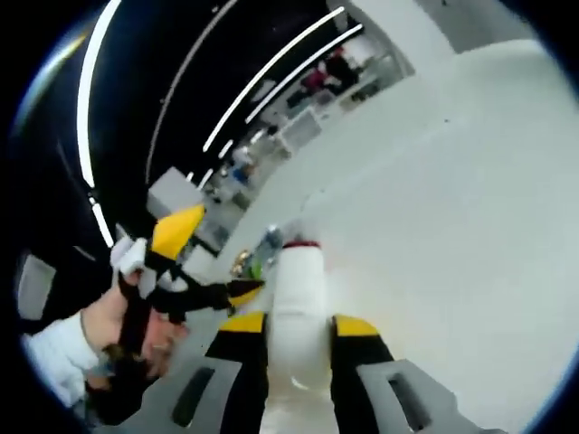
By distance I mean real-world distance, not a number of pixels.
The spot at pixel (462, 220) and the spot at pixel (324, 327) are 11.9 cm apart.
The distance of the spot at pixel (372, 345) from the spot at pixel (308, 230) is about 20.1 cm.
Of the two, the spot at pixel (324, 327) and the spot at pixel (353, 232), the farther is the spot at pixel (353, 232).
Relative to the camera, the spot at pixel (290, 353) sits at a depth of 8.7 cm.
The z-distance from the camera to the spot at pixel (308, 230) is 26.4 cm.
Depth-wise, of the spot at pixel (232, 208) and the spot at pixel (462, 220), the nearer is the spot at pixel (462, 220).
